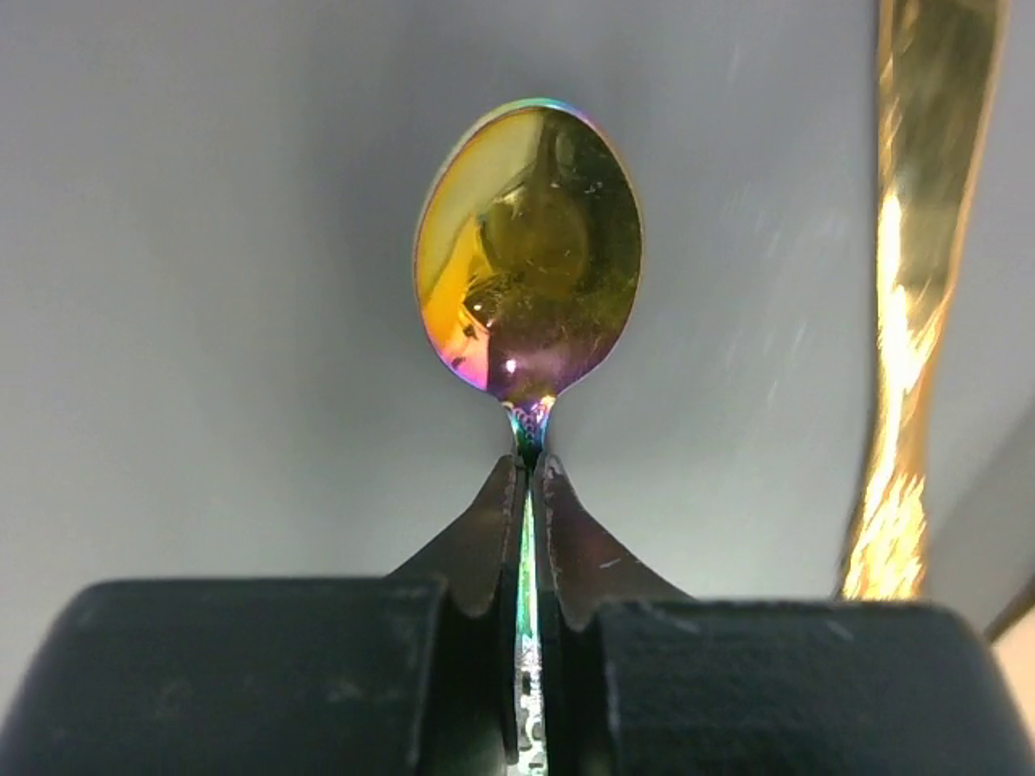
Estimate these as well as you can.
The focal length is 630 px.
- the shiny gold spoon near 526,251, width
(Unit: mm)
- Approximately 44 mm.
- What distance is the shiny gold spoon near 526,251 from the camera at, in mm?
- Approximately 114 mm.
